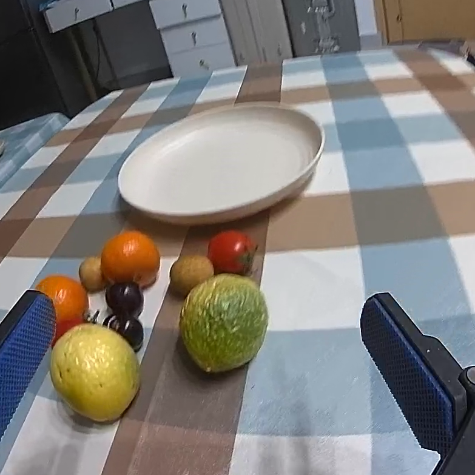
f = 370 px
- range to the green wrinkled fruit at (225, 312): 6.7 in.
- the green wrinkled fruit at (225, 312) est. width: 1.8 in.
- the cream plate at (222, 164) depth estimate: 14.6 in.
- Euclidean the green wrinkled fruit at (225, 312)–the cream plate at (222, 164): 8.5 in.
